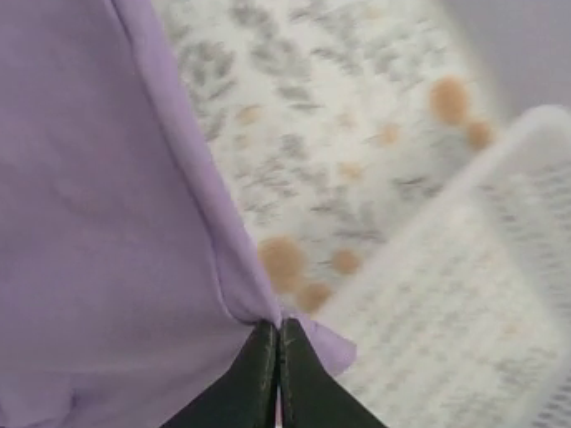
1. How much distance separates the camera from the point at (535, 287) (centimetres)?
approx. 55.1 cm
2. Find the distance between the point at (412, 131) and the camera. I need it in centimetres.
approx. 52.0 cm
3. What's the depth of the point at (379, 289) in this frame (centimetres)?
approx. 49.5 cm
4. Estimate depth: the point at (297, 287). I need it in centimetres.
approx. 47.0 cm
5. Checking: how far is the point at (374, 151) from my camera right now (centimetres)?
approx. 50.4 cm
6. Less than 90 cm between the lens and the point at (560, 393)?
yes
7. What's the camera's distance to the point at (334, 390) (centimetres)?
approx. 9.8 cm
